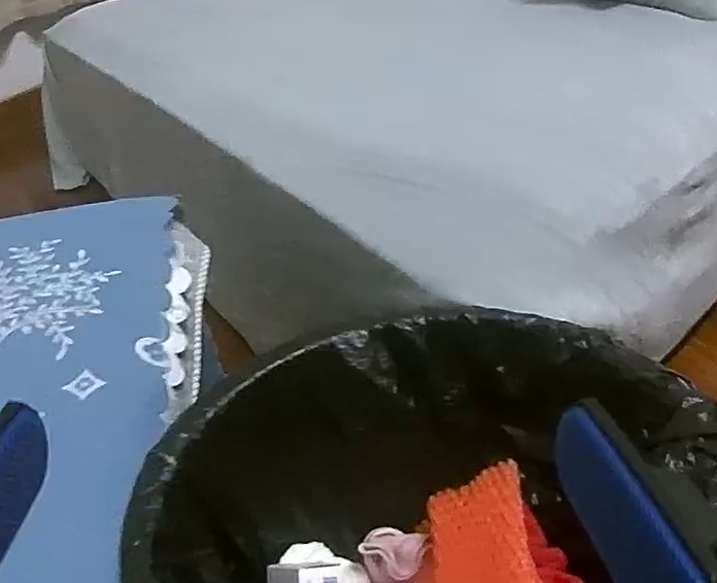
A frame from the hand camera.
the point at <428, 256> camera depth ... 630 millimeters
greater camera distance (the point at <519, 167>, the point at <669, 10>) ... the point at <669, 10>
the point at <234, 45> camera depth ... 1165 millimeters
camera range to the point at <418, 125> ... 811 millimeters
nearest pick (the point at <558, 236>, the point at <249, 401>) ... the point at <249, 401>
